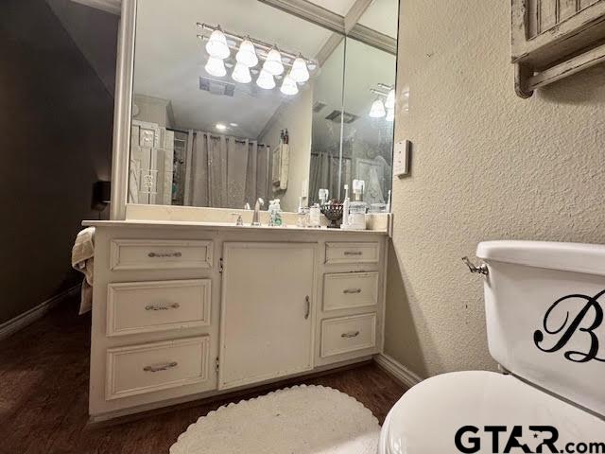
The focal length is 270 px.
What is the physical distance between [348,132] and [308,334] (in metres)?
1.39

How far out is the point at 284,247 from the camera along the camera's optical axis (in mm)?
1184

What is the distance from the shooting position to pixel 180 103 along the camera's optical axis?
1.58 meters

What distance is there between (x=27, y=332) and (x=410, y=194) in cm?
253

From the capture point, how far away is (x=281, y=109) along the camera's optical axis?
1.84 m

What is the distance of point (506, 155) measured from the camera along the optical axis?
0.92 meters

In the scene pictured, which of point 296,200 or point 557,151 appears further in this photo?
point 296,200

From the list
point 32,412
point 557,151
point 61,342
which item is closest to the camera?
point 557,151

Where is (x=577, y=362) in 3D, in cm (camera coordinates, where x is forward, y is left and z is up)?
(59, -61, -30)

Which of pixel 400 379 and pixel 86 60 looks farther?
pixel 86 60

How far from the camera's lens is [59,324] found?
1.91 m

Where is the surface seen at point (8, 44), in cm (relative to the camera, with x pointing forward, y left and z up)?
(157, 174, 108)

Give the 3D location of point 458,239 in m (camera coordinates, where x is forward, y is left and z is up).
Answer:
(1.07, -0.63, -0.05)

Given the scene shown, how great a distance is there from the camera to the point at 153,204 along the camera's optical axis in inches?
57.0

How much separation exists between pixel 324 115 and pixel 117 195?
4.66 feet

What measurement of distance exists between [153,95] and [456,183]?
1.63 metres

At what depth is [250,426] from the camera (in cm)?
99

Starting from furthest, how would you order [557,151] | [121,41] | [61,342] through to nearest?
1. [61,342]
2. [121,41]
3. [557,151]

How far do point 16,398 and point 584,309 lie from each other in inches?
76.3

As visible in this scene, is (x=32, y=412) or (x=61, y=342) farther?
(x=61, y=342)

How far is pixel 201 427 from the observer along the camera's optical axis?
98cm

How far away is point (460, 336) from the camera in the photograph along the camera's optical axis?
106cm

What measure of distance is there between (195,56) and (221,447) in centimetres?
198
